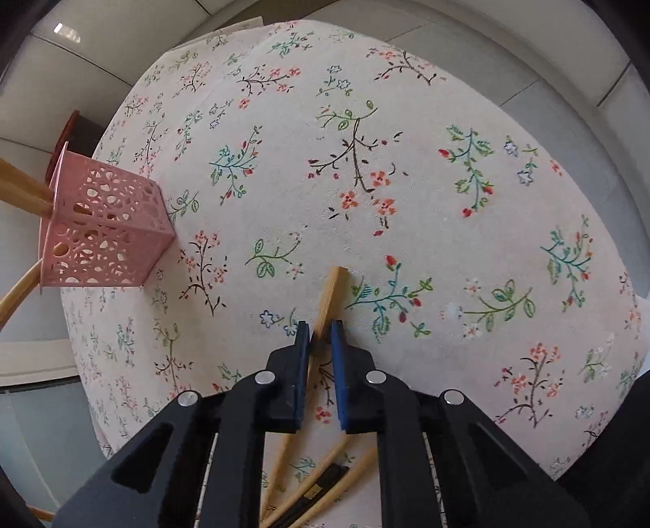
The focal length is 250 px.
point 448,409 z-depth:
6.1 centimeters
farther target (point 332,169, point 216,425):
point 332,169
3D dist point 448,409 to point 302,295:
9.1 centimeters
